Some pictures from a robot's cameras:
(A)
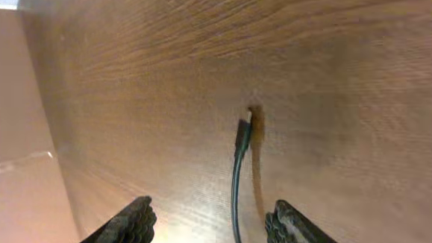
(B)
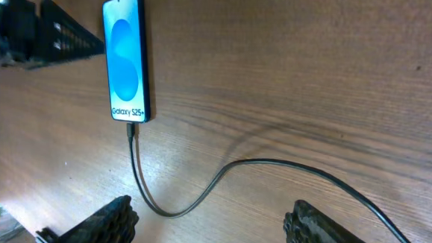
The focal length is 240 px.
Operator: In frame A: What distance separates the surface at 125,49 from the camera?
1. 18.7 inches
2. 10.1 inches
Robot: 2
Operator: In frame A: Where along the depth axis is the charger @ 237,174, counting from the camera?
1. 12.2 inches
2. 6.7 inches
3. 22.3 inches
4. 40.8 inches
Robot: 2
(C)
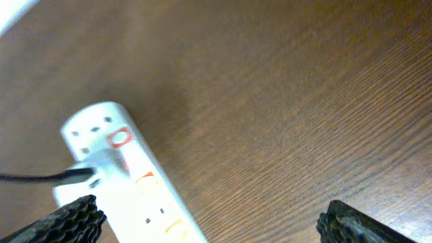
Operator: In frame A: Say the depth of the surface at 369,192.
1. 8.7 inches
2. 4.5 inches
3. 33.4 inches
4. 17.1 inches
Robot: 2
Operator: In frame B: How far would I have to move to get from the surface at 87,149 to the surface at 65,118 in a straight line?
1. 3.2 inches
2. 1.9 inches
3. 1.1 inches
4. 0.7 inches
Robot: 1
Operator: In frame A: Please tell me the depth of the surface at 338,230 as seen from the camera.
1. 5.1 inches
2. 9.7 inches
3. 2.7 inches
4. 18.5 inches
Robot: 1
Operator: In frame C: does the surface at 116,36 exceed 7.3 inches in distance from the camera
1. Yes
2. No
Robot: 1
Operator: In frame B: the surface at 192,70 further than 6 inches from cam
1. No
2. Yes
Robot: 2
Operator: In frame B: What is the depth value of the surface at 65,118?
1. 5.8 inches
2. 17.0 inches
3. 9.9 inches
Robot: 2
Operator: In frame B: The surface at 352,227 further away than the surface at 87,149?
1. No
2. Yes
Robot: 1
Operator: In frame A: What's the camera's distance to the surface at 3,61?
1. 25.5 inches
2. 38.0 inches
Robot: 1
